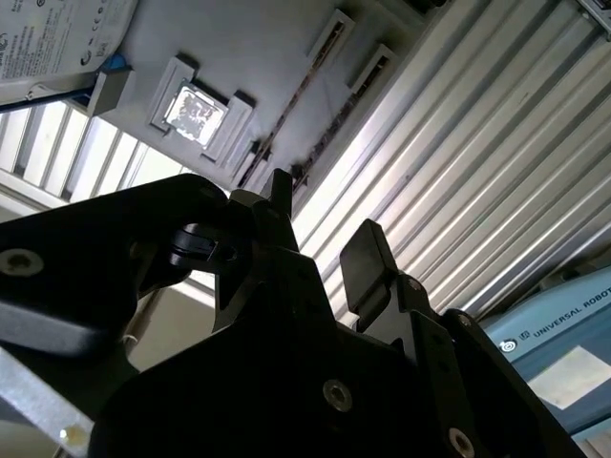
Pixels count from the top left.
Give an estimate of the distance between the point at 573,185 and the point at 34,401. In m, please. Answer: roughly 0.379 m
The point at 473,135 from the point at 16,263, distance, in m? Answer: roughly 0.307 m
camera to the point at 16,263 distance pls
In m, please. Answer: roughly 0.066 m
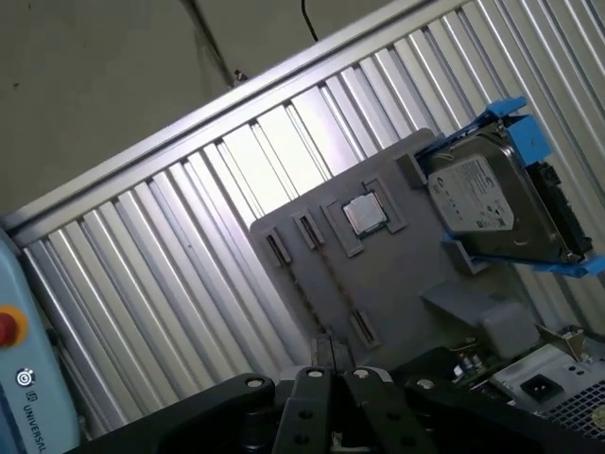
Give an estimate of the distance between the point at 565,233 and the point at 463,64. In m, please. Answer: roughly 0.227 m
The point at 420,165 from the point at 426,343, distance, in m? Answer: roughly 0.176 m
camera to the point at 265,389 distance pls
In m, please. Answer: roughly 0.103 m
